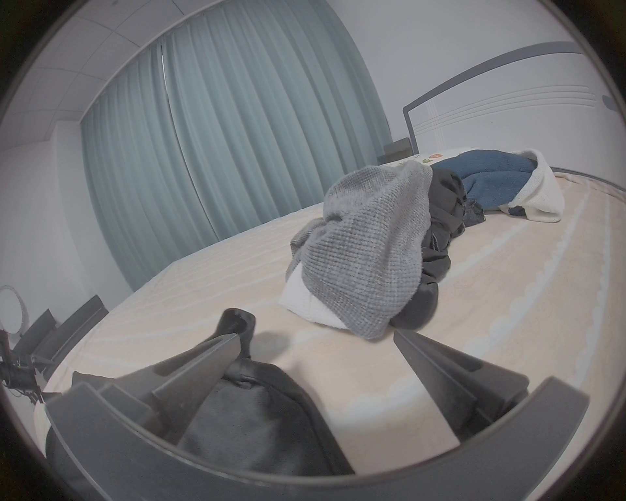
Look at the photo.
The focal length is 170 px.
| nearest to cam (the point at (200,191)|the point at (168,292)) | The point at (168,292) |
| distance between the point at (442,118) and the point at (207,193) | 1.75 meters |
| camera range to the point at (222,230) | 1.37 meters |
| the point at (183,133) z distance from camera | 1.06 meters |
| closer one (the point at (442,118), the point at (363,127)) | The point at (442,118) |
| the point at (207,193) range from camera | 1.26 meters |
